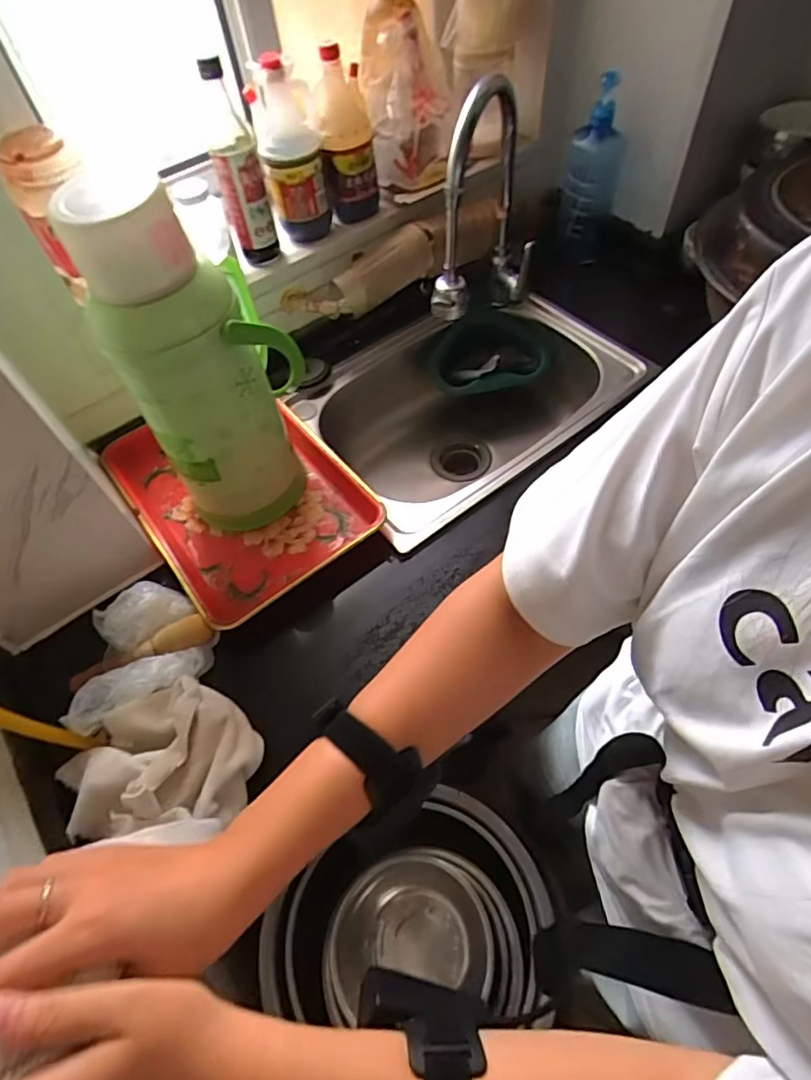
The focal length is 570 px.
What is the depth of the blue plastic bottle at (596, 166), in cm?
96.5
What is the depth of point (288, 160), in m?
0.787
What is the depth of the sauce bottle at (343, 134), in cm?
85.6
